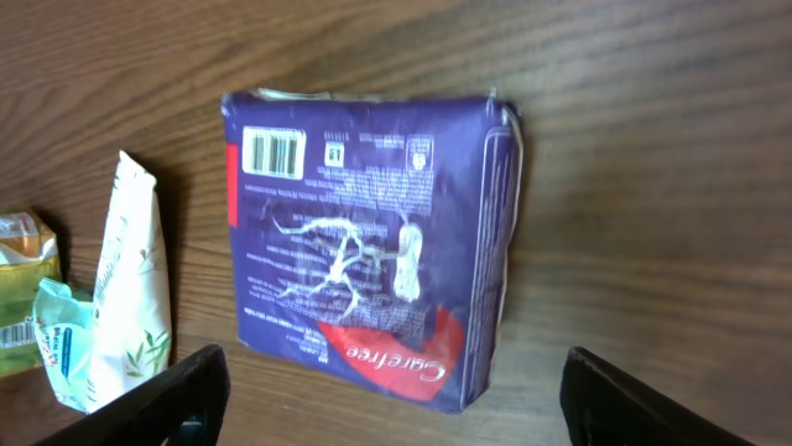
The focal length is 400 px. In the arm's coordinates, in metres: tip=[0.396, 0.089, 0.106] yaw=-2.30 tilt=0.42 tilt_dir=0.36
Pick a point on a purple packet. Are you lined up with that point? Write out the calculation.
Purple packet: at (375, 181)
Spot straight below the gripper: (453, 279)
Error right in the image ≈ -0.031 m
Error up in the image ≈ 0.035 m
Image right, in the arm's axes = (cos(yaw), sin(yaw)) = (cos(-2.30), sin(-2.30)) = (-0.666, -0.746)
Image up, in the arm's axes = (-sin(yaw), cos(yaw)) = (0.746, -0.666)
Move = error right * image right + error up * image up = -0.031 * (-0.666, -0.746) + 0.035 * (0.746, -0.666) = (0.047, 0.000) m
Goal = tip + move = (0.396, 0.089) + (0.047, 0.000) = (0.443, 0.089) m
Distance to move = sqrt(0.047^2 + 0.000^2) = 0.047 m
Lined up (within 0.02 m)? 0.047 >= 0.02, so no
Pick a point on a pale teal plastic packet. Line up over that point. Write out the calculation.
Pale teal plastic packet: at (62, 314)
Spot straight below the gripper: (453, 279)
Error right in the image ≈ -0.316 m
Error up in the image ≈ -0.089 m
Image right, in the arm's axes = (cos(yaw), sin(yaw)) = (cos(-2.30), sin(-2.30)) = (-0.666, -0.746)
Image up, in the arm's axes = (-sin(yaw), cos(yaw)) = (0.746, -0.666)
Move = error right * image right + error up * image up = -0.316 * (-0.666, -0.746) + (-0.089) * (0.746, -0.666) = (0.144, 0.295) m
Goal = tip + move = (0.396, 0.089) + (0.144, 0.295) = (0.540, 0.384) m
Distance to move = sqrt(0.144^2 + 0.295^2) = 0.328 m
Lined up before the move (within 0.02 m)? 0.328 >= 0.02, so no
